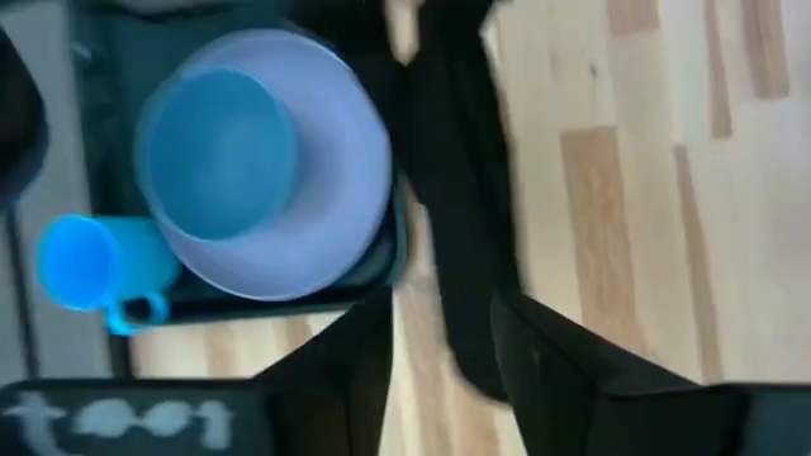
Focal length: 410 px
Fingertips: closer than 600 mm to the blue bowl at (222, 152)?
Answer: yes
